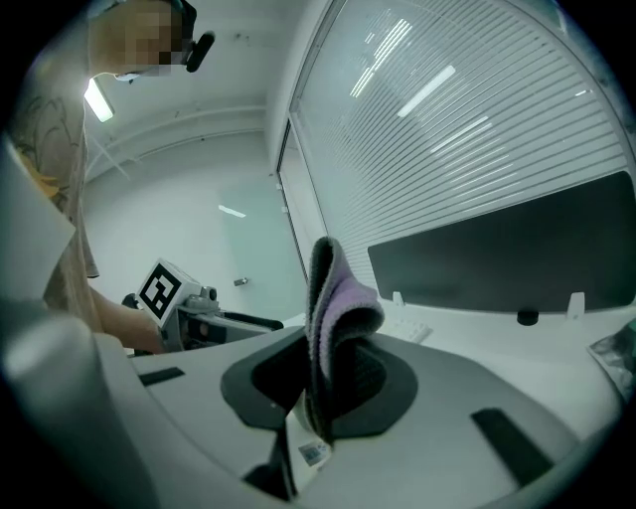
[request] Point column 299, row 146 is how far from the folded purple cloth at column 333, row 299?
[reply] 133.7 centimeters
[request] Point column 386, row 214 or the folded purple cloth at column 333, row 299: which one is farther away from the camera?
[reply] point column 386, row 214
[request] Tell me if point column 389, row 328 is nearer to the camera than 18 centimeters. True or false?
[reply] false
